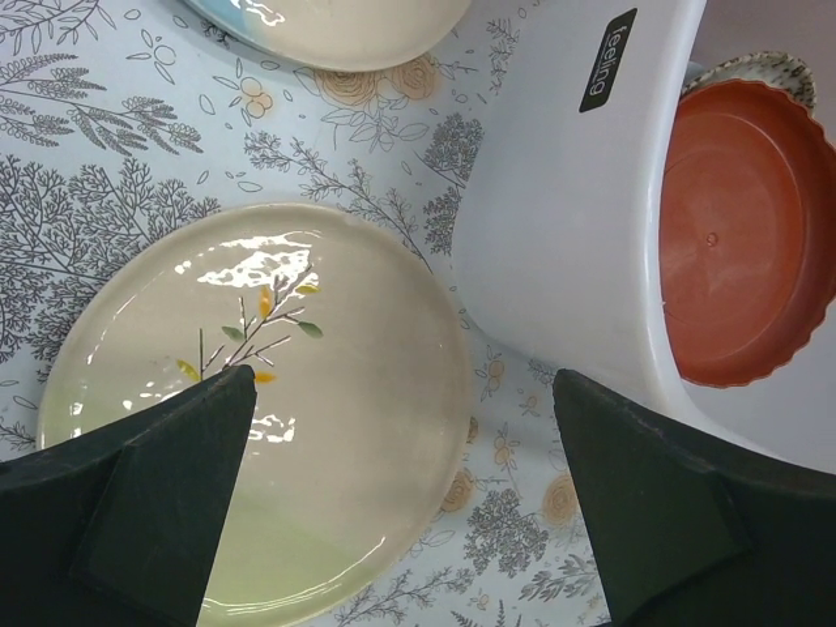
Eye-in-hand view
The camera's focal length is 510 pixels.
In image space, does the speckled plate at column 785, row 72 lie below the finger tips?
No.
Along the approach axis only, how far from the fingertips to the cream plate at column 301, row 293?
Looks like 87 millimetres.
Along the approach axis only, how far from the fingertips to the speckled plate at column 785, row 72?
Looks like 216 millimetres.
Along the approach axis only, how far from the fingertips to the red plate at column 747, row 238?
Looks like 160 millimetres.
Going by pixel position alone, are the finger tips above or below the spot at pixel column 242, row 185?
The finger tips appear below the spot at pixel column 242, row 185 in the photo.
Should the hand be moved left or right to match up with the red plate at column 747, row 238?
Right!
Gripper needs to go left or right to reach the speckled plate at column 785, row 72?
Right, judging by the image.
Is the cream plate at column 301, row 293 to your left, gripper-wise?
yes
